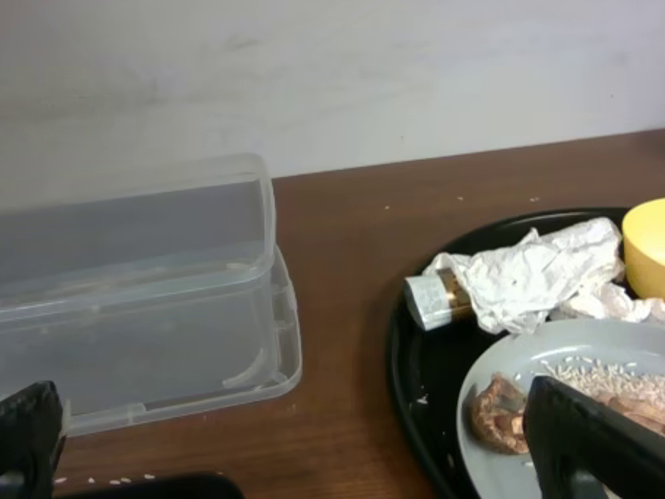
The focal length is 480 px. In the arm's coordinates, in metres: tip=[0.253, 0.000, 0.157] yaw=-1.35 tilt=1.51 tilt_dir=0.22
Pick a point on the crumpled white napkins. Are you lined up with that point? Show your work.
Crumpled white napkins: pixel (531, 271)
Where the gripper would land, going straight down: below the picture
Offset right in the picture: about 0.149 m
Offset up in the picture: about 0.205 m
Picture right, in the arm's axes = (cos(yaw), sin(yaw)) = (cos(-1.35), sin(-1.35)) = (0.219, -0.976)
Picture up, in the arm's axes = (-sin(yaw), cos(yaw)) = (0.976, 0.219)
Move = offset right * picture right + offset up * picture up = 0.149 * (0.219, -0.976) + 0.205 * (0.976, 0.219) = (0.233, -0.101) m
Goal = tip + move = (0.253, 0.000) + (0.233, -0.101) = (0.486, -0.101) m
Length of the move = sqrt(0.233^2 + (-0.101)^2) = 0.254 m
Lined up (within 0.02 m)? 0.254 >= 0.02, so no
